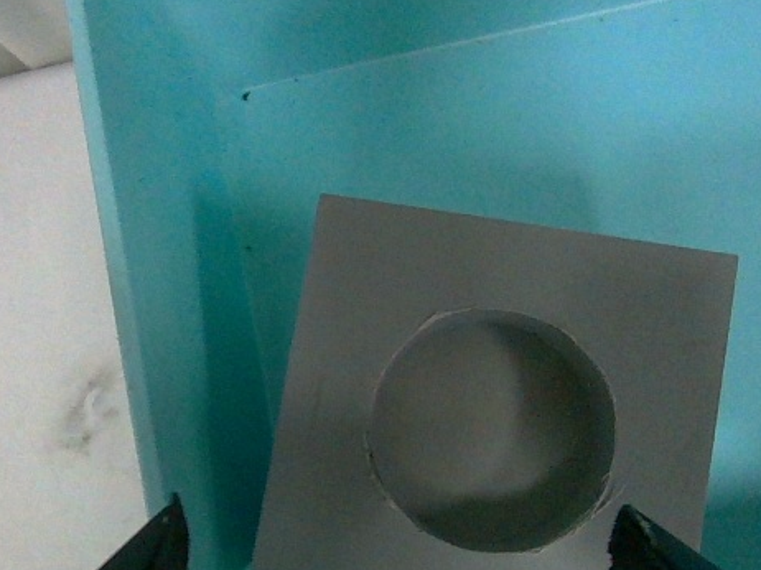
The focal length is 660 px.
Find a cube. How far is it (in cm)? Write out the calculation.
Position in the image: (343, 350)
Opposite edges: (283, 395), (706, 473)
Size in the image = √((706 - 283)² + (473 - 395)²) = 430 px
Actual size ≈ 8.6 cm
Depth = focal length × actual size / size in the image = 660 × 8.6 / 430 = 13.2 cm
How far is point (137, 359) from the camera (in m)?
0.122
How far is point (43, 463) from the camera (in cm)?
22.7
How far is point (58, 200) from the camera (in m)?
0.235
